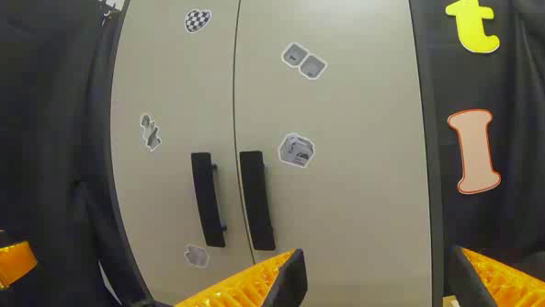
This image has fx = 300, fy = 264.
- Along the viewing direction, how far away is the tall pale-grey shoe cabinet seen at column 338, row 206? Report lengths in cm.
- It's roughly 35.0 centimetres from the lens.
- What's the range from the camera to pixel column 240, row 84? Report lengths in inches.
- Roughly 15.1 inches.
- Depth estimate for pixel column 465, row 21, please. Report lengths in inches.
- It's roughly 31.0 inches from the lens.
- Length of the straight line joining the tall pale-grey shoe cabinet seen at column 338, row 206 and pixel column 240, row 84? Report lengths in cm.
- They're about 21.7 centimetres apart.
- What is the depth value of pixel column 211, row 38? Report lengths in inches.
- It's 15.6 inches away.
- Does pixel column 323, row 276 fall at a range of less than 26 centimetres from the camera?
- No.
